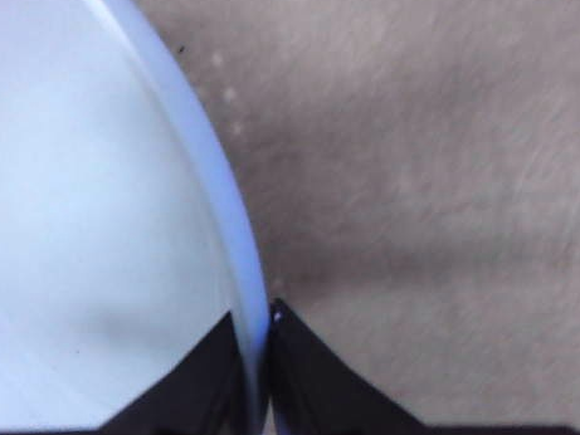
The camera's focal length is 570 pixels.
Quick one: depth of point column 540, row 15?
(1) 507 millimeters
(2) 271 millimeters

(2) 271 millimeters

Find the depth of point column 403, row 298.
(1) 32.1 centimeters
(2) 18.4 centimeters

(1) 32.1 centimeters

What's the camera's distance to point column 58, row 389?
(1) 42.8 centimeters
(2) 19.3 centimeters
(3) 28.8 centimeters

(2) 19.3 centimeters

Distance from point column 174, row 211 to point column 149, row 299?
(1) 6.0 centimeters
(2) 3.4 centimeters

(2) 3.4 centimeters

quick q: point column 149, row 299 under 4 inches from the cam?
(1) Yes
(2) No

(2) No

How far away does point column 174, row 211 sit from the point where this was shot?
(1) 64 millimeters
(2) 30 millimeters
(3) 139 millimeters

(3) 139 millimeters

